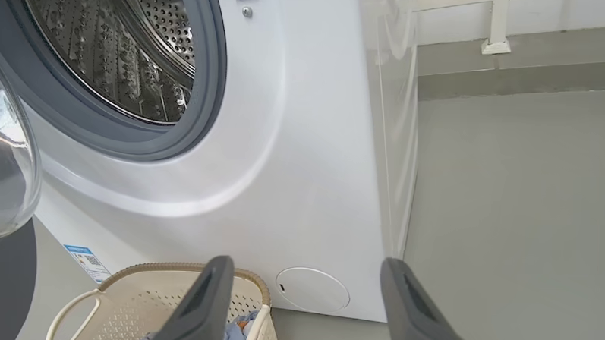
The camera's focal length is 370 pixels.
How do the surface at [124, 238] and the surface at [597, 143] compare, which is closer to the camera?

The nearer one is the surface at [124, 238].

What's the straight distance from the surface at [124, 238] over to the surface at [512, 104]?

About 92.9 centimetres.

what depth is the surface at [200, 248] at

52.9 centimetres or so.

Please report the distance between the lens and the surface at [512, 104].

Estimated at 96.8 centimetres.

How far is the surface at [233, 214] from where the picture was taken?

It's 46.3 centimetres away.

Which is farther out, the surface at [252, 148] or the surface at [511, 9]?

The surface at [511, 9] sits farther back.

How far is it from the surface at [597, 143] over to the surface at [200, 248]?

Close to 78.8 centimetres.

